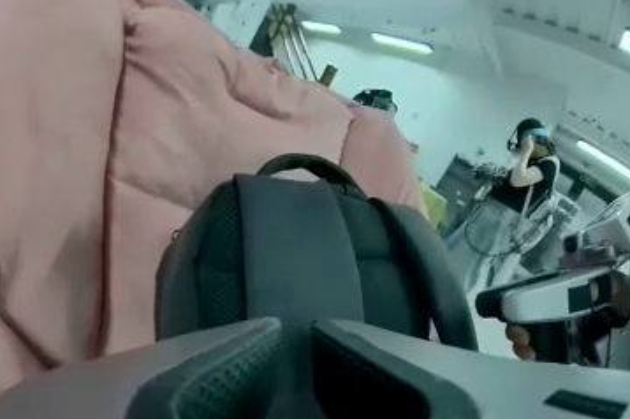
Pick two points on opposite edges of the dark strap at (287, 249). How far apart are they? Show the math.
Physical size ≈ 6.3 cm
Edges: (244, 253), (351, 245)
Apparent size = √((351 - 244)² + (253 - 245)²) = 107 px
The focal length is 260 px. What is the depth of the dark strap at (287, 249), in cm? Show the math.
Depth = focal length × physical size / apparent size = 260 × 6.3 / 107 = 15.3 cm
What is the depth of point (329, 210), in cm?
16.9
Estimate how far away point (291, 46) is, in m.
4.551
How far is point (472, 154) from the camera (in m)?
3.337
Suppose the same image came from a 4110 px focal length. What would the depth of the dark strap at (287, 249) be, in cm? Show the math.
Depth = focal length × physical size / apparent size = 4110 × 6.3 / 107 = 242.0 cm
